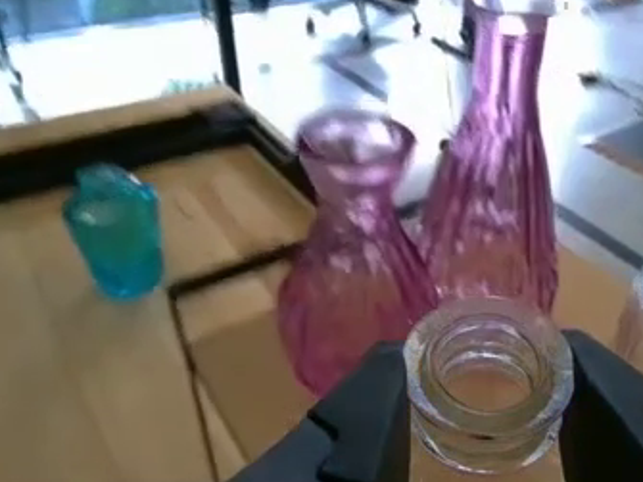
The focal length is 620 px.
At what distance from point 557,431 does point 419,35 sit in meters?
3.709

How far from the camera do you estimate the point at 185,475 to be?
39.6cm

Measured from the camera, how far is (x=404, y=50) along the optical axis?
3.380m

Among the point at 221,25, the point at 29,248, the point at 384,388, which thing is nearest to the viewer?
the point at 384,388

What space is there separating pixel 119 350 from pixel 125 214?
0.103 metres

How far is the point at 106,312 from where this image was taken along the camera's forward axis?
524mm

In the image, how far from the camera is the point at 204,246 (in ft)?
1.935

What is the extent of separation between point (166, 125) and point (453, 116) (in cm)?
212.5

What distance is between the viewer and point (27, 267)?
0.576 metres

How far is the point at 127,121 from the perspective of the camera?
2.551ft

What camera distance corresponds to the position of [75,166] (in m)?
0.693

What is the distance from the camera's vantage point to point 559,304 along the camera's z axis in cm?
28.8

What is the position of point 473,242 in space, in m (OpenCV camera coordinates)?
(0.060, 0.001, 0.239)

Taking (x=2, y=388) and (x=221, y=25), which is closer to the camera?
(x=2, y=388)

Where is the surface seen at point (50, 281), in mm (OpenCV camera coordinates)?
(-221, 34, 558)

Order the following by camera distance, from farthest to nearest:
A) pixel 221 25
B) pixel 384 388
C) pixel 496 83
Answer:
pixel 221 25 → pixel 496 83 → pixel 384 388

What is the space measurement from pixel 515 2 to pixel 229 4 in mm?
2411

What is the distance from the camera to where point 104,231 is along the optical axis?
0.499 m

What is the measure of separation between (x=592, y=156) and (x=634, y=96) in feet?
2.435

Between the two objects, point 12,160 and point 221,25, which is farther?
point 221,25

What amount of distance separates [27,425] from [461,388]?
411 millimetres

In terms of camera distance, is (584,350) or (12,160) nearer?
(584,350)

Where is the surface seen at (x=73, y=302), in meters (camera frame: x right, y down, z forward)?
(-0.195, 0.050, 0.535)
